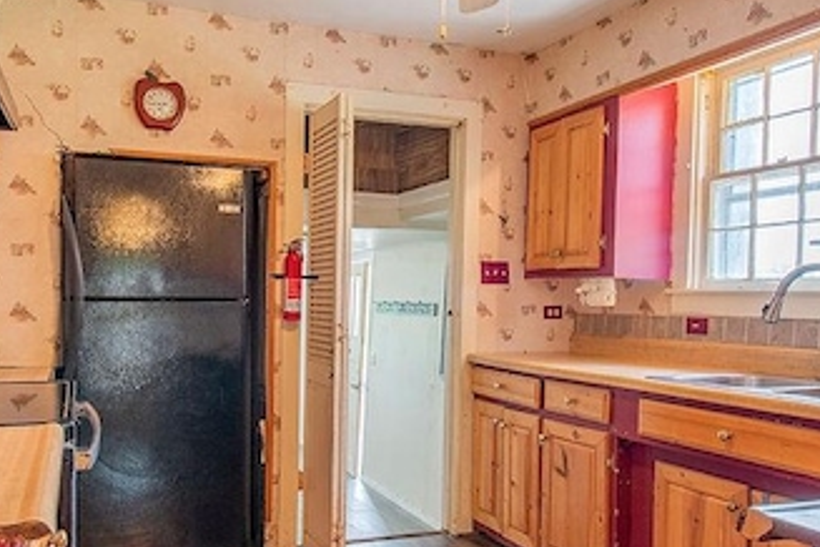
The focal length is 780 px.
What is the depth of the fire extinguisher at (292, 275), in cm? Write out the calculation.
Endpoints: (293, 239), (292, 322)
True size ≈ 37.0 cm
Apparent size = √((293 - 292)² + (322 - 239)²) = 83 px
Depth = focal length × true size / apparent size = 780 × 37.0 / 83 = 347.7 cm
